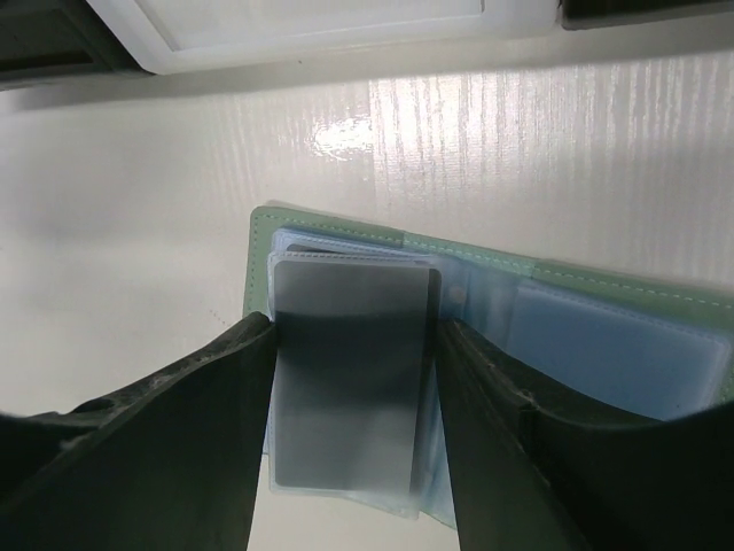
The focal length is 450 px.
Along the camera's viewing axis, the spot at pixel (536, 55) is 127 millimeters out.
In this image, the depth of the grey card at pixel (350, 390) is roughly 154 millimeters.
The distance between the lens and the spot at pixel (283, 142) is 163 millimeters.
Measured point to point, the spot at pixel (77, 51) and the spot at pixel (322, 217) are 96 millimeters apart.
